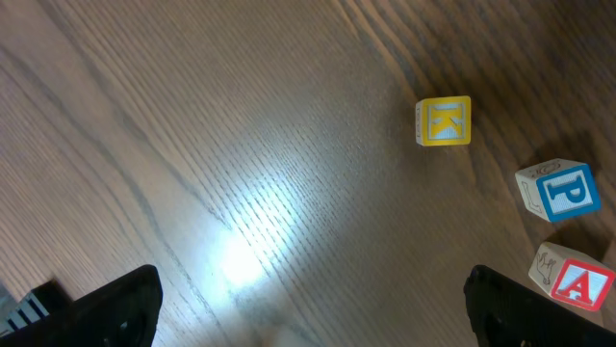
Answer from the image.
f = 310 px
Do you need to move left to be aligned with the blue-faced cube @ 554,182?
no
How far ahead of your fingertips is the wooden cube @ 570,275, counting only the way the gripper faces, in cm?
8 cm
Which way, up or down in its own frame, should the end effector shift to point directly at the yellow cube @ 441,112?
up
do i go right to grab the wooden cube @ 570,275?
yes
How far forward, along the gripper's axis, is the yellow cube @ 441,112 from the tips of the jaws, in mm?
125 mm
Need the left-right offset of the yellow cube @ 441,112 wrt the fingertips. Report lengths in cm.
right 8 cm
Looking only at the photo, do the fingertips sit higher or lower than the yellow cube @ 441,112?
lower
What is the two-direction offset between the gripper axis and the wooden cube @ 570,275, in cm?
right 17 cm, then down 7 cm
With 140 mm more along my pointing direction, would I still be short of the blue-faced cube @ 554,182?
no
